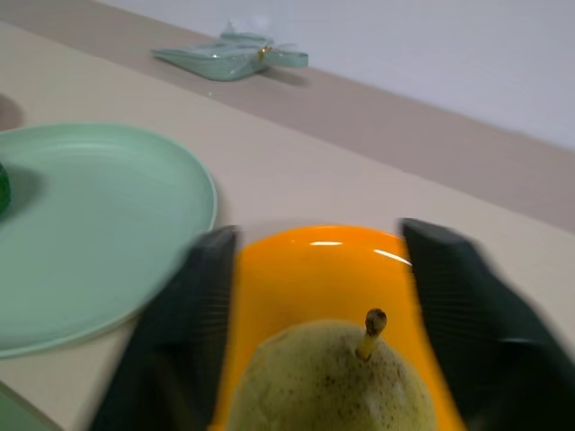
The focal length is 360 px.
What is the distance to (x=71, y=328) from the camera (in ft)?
0.549

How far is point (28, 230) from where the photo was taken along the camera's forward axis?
0.218 meters

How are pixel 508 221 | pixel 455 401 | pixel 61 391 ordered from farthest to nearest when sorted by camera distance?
pixel 508 221 > pixel 61 391 > pixel 455 401

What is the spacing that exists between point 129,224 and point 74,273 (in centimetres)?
4.7

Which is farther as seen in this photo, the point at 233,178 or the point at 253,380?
the point at 233,178

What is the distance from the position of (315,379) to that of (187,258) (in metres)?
0.057

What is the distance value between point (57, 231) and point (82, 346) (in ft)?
0.278

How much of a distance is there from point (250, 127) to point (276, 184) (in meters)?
0.101

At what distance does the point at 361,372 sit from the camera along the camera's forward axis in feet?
0.348

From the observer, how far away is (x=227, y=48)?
1.543 ft

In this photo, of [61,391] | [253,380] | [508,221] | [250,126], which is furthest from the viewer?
[250,126]

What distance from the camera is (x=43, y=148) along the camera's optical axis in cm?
27.0

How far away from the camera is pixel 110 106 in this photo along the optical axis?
35.4cm

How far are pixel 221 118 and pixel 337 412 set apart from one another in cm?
32.4

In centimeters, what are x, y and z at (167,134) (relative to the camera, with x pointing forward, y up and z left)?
(33.0, 7.6, 10.9)

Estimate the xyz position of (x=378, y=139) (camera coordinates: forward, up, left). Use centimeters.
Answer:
(39.3, 8.4, -10.3)

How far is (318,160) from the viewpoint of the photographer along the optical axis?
338mm

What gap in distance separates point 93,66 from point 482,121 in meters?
0.502

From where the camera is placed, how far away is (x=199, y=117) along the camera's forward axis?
366mm

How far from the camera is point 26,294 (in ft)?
0.608

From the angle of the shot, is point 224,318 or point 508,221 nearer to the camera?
point 224,318

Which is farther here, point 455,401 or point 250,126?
point 250,126

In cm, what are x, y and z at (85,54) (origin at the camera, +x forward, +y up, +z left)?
(44.7, 20.7, 25.4)
